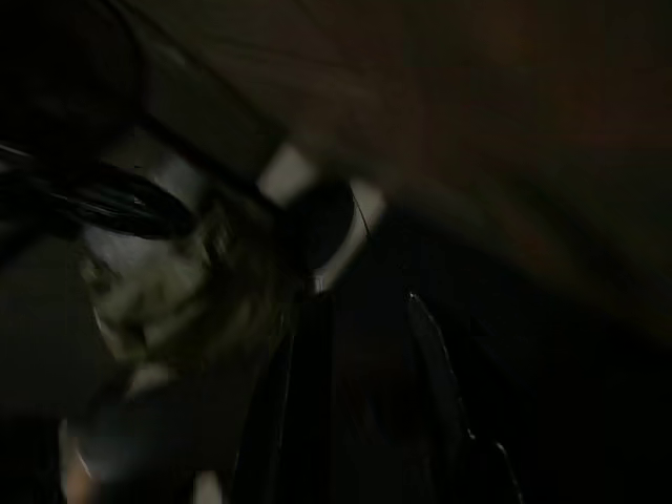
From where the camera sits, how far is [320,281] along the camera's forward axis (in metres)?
0.963

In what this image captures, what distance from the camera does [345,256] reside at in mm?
943

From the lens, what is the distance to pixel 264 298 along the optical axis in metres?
0.932

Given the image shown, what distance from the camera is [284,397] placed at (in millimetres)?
72

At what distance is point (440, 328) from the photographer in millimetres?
87

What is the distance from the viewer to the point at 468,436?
0.066m

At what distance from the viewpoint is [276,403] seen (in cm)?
7.0
